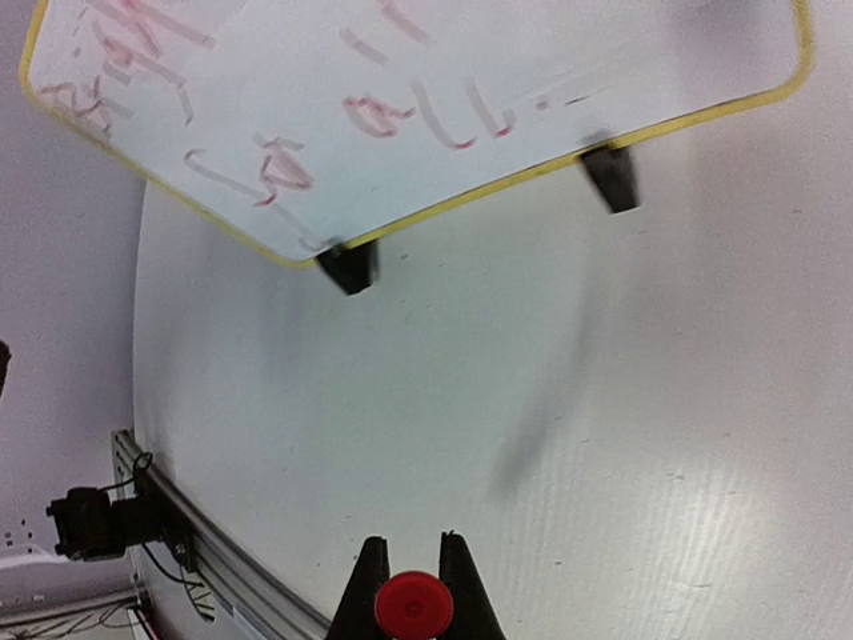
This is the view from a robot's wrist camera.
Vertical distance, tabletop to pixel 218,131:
11.3 cm
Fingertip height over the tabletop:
12.4 cm
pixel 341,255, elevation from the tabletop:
2.7 cm
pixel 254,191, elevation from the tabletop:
7.9 cm
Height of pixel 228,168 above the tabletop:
9.7 cm
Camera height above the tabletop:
19.8 cm
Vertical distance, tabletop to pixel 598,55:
6.0 cm
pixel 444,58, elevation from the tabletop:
8.3 cm
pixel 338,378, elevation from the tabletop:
0.0 cm
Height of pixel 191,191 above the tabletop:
10.2 cm
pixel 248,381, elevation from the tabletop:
0.0 cm
